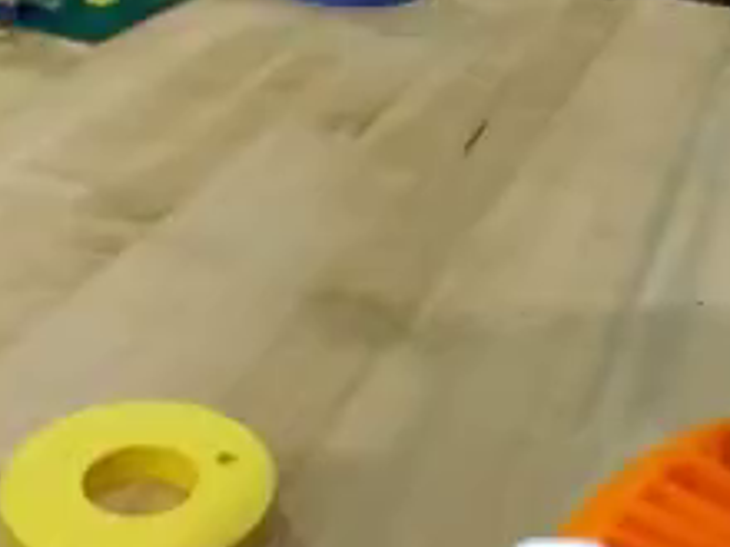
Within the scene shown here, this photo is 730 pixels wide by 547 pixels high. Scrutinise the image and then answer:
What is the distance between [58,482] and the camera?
0.400 metres

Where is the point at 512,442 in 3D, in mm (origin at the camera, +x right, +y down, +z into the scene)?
(57, 65, 457)

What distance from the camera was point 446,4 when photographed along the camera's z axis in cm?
90.0

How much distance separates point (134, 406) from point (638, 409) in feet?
0.646

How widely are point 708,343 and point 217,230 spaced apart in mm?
236

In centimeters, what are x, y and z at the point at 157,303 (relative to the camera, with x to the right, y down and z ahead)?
(-8.8, 1.4, 52.9)

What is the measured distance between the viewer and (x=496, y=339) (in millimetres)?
519

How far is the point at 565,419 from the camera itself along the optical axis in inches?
18.54

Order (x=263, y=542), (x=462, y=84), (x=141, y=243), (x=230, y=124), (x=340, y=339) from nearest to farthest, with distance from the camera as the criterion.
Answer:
(x=263, y=542) < (x=340, y=339) < (x=141, y=243) < (x=230, y=124) < (x=462, y=84)

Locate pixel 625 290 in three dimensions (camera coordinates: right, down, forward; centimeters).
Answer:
(12.3, 0.8, 56.1)

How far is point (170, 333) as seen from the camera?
509mm

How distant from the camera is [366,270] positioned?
0.564 meters

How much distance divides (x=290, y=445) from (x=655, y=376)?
0.160 meters

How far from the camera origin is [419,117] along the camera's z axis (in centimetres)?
72.2

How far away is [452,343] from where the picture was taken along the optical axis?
515mm

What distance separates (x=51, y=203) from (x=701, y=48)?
481 millimetres

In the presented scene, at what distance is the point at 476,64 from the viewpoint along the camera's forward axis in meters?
0.804

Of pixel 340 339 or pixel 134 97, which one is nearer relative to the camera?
pixel 340 339

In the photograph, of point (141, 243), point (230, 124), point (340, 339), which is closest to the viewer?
point (340, 339)

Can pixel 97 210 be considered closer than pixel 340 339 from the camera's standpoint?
No

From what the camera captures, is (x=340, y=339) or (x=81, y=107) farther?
(x=81, y=107)

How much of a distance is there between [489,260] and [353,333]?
96 mm

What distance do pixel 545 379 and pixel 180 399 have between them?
0.147 meters
